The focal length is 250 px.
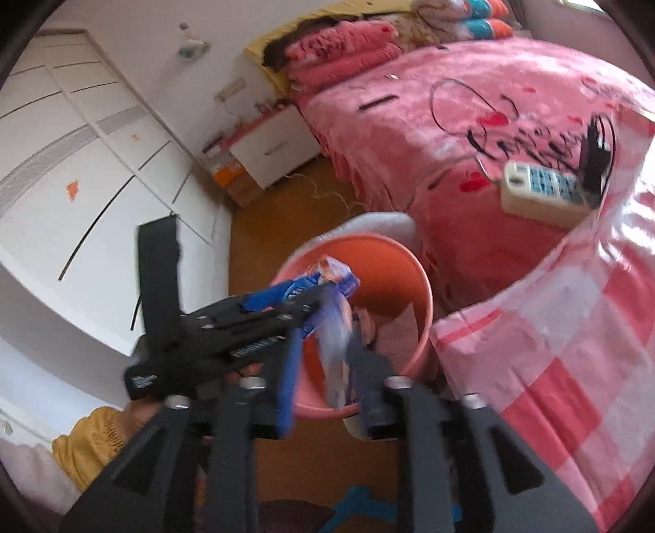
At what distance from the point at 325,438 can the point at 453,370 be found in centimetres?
71.1

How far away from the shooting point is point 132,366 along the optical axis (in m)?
0.106

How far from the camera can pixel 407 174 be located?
441 millimetres

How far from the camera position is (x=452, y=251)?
0.352 metres

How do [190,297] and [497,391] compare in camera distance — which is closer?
[497,391]

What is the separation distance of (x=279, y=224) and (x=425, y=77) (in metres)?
1.040

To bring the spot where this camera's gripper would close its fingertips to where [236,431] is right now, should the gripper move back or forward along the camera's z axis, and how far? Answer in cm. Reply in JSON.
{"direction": "back", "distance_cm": 7.3}

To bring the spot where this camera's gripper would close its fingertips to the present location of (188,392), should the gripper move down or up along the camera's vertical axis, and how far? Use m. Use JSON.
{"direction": "down", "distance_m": 0.037}

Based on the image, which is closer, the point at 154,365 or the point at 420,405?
the point at 420,405

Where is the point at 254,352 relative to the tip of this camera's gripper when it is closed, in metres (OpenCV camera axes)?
(-0.045, 0.010, 0.007)

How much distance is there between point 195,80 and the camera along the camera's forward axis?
1233mm

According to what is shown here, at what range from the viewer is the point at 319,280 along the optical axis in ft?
0.700

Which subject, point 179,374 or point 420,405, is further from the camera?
point 179,374

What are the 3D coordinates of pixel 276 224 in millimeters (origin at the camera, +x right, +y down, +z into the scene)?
(-302, -264, 1385)

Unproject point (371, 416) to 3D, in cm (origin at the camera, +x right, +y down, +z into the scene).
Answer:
(1.2, 4.2, 6.5)

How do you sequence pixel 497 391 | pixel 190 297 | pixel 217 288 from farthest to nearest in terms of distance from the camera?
pixel 217 288
pixel 190 297
pixel 497 391

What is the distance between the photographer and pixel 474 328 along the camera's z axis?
0.464ft

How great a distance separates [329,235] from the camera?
379 mm

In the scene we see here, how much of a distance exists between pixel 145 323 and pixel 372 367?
128 mm

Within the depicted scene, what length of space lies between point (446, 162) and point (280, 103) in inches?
59.68

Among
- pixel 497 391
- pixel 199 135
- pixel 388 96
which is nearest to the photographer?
pixel 497 391

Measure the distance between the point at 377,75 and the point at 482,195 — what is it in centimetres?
106.7

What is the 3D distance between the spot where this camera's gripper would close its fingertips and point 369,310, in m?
0.263

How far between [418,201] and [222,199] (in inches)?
68.91

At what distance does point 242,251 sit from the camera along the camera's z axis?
1.420 m

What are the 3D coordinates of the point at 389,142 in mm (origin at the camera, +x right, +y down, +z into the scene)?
(137, -295, 512)

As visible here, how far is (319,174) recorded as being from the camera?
57.59 inches
